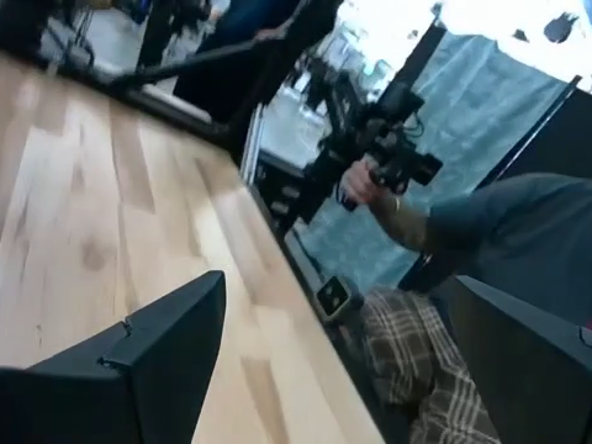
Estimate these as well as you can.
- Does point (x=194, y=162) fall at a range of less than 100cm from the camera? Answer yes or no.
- yes
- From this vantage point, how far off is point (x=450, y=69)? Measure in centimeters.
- Depth: 195.9cm.
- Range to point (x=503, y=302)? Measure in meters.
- About 0.084m from the camera.
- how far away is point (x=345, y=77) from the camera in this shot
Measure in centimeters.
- Approximately 96.2cm.
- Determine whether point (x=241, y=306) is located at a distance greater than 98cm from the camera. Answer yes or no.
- no
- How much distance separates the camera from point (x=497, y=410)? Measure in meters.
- It's about 0.083m away.
